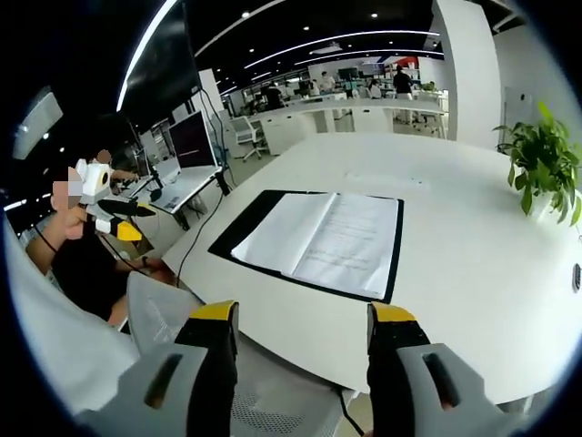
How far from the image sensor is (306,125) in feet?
8.680

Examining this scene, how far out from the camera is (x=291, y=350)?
0.862ft

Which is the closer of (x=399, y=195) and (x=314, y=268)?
(x=314, y=268)

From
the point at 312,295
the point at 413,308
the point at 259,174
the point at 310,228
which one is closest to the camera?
the point at 413,308

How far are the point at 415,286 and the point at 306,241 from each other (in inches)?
10.19

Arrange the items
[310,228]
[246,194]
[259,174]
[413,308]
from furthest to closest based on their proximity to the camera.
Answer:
[259,174] → [246,194] → [310,228] → [413,308]

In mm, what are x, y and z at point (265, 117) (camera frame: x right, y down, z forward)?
(-553, -1710, 2782)

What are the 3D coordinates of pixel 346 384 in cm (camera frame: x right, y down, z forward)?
(7.0, 23.6, 19.9)

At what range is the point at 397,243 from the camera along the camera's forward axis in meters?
0.376

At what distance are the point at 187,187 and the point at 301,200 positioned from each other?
43.3 cm

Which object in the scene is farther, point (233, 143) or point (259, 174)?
point (233, 143)

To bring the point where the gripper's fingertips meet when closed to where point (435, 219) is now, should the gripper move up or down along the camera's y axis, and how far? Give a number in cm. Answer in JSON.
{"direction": "up", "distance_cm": 6.8}

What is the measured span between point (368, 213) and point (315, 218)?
14.0cm

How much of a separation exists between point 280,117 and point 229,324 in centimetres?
301.0

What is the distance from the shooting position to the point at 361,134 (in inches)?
40.74

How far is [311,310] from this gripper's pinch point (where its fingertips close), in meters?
0.214

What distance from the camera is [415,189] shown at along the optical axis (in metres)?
0.509

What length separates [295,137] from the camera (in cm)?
269.0

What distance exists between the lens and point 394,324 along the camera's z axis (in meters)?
0.073

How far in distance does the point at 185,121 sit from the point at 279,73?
5.507 metres

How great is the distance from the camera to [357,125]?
2206 millimetres

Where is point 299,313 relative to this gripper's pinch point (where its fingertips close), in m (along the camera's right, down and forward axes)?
(-0.003, 0.101, 0.192)

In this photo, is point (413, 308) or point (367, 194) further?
point (367, 194)

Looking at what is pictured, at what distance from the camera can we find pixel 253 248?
475mm

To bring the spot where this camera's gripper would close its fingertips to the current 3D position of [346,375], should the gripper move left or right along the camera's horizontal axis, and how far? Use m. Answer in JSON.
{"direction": "right", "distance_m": 0.066}

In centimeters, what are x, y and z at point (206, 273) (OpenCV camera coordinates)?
(-23.9, 13.3, 44.7)

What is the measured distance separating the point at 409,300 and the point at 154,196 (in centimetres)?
96.7
